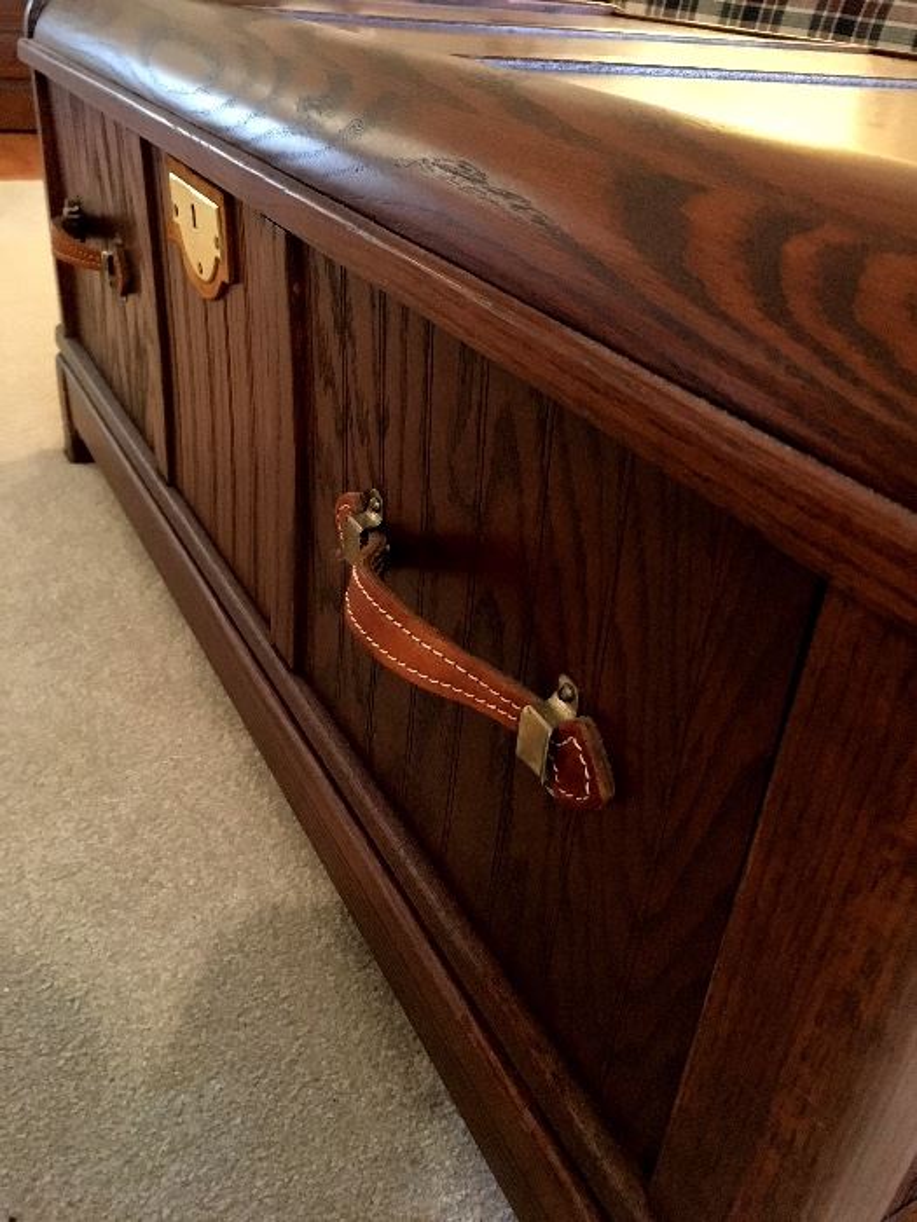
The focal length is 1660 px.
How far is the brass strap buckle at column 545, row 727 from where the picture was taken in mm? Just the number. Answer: 751
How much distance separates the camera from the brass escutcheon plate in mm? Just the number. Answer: 1104
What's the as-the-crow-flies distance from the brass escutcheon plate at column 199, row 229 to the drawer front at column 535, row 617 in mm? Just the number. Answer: 455
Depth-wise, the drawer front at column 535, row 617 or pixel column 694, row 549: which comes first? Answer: pixel column 694, row 549
